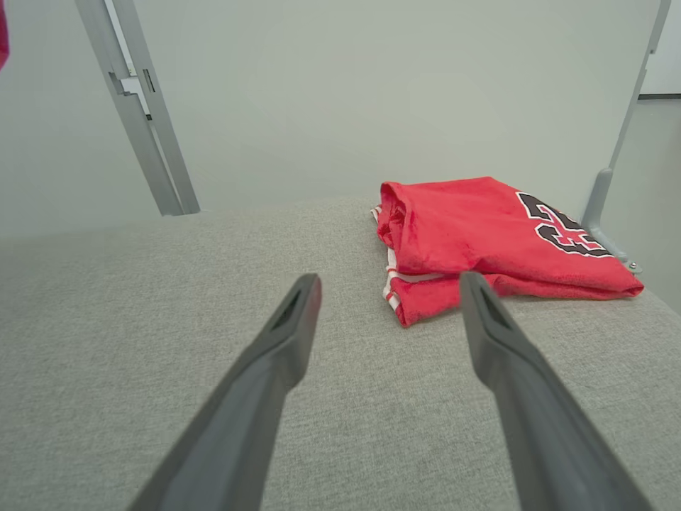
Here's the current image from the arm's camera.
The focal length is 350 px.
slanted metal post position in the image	<136, 106>
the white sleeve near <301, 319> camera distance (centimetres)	not found
